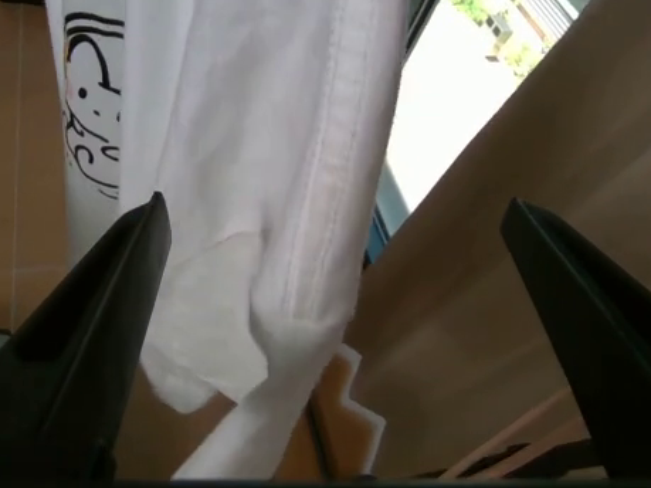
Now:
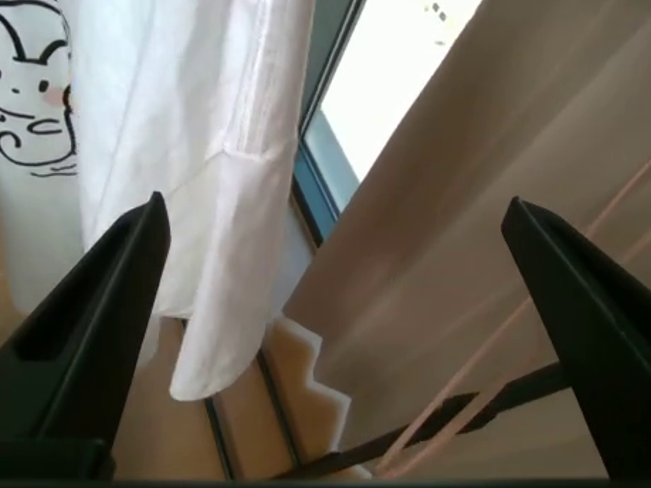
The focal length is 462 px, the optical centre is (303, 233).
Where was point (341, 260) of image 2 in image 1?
[388, 280]
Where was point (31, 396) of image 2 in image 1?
on the gripper
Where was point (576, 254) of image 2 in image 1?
on the gripper
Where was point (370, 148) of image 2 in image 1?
[423, 166]
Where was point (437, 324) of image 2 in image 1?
[487, 356]
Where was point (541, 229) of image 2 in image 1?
on the gripper
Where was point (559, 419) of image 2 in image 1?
out of view
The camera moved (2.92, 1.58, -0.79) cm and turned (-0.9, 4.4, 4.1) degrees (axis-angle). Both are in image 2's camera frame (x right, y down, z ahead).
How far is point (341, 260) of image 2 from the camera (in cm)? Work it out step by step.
In image 1: (388, 280)
Lens distortion: small
Corrected for the turn = (388, 280) rotated by (0.9, -4.4, -4.1) degrees = (355, 267)
Shift in x = 355 - 341 = 14 px
Pixels from centre = 355 - 303 = 52 px
Depth = (focal length * move right - pixels from centre * move ahead) / shift = (462 * 2.92 - 52 * (-0.79)) / 14 = (1349.04 - (-41.08)) / 14 = 1390.12 / 14 = 99.3 cm
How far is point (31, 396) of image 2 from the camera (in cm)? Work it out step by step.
In image 1: it moves with the camera, so can't triangulate
Depth: about 8.1 cm
